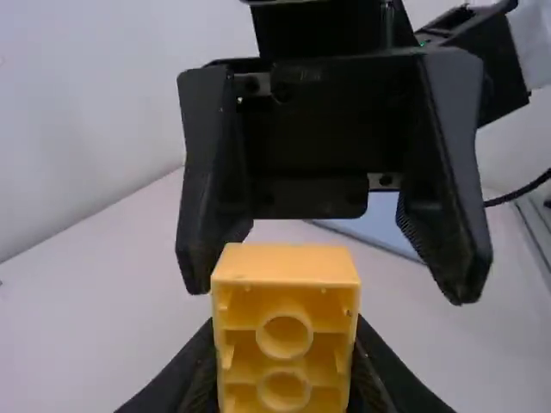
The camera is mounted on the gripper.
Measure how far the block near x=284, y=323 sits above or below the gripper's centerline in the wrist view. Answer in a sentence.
Seen from the wrist camera, the block near x=284, y=323 sits off the gripper axis vertically, at 16 millimeters up.

